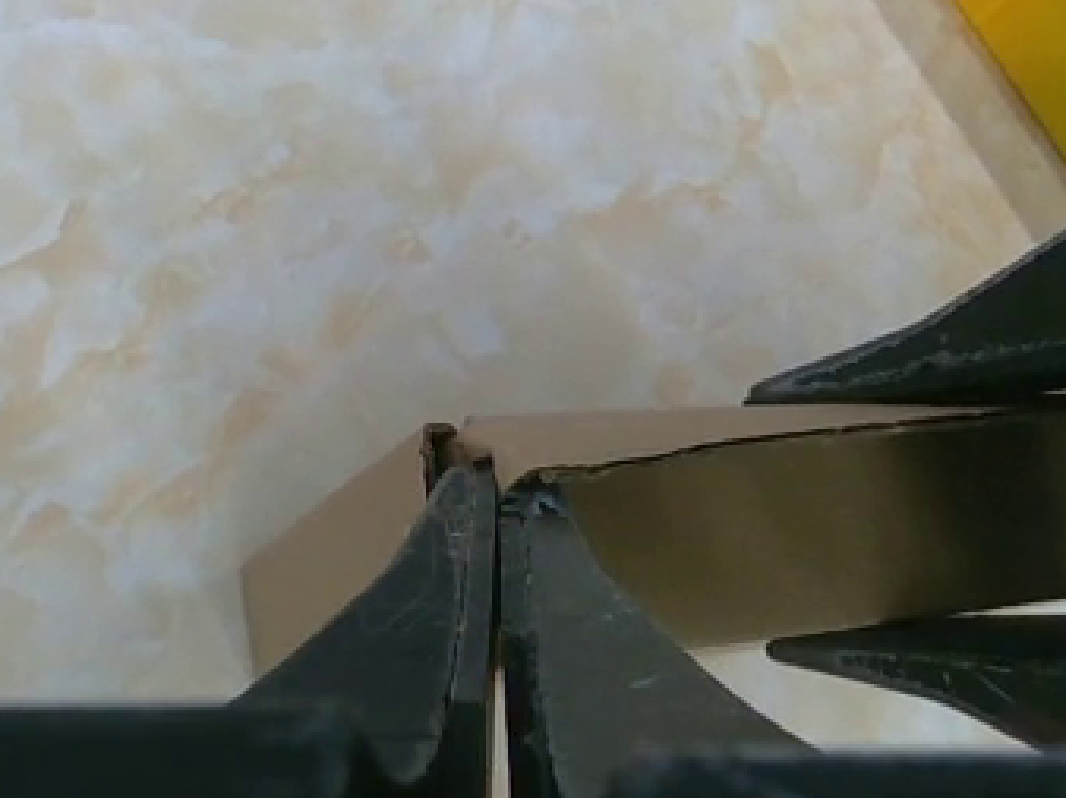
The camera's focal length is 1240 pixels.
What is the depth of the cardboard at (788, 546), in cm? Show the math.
Real size: about 3.0 cm
Opposite edges: (781, 408), (793, 632)
Size in the image = sqrt((793 - 781)^2 + (632 - 408)^2) = 224 px
Depth = focal length * real size / size in the image = 1240 * 3.0 / 224 = 16.6 cm
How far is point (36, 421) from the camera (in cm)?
26.5
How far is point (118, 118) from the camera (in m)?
0.29
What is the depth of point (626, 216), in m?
0.34
